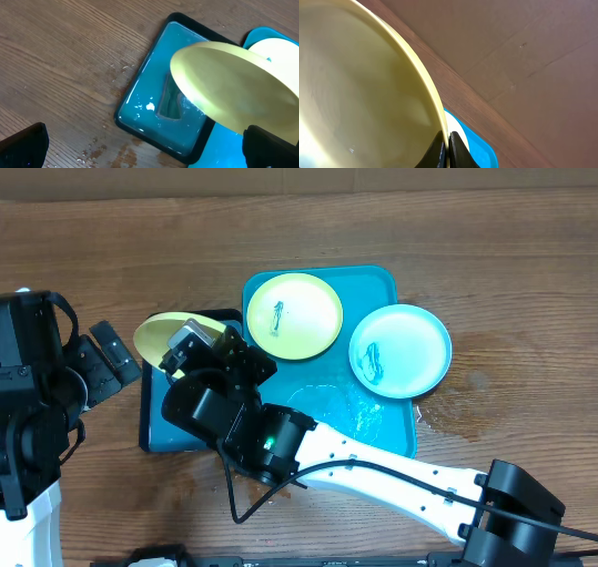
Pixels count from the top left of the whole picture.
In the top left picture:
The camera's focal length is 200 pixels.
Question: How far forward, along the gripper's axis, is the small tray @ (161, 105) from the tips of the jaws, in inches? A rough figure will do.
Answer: 11 inches

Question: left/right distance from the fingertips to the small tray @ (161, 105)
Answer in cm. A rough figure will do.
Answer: 3 centimeters right

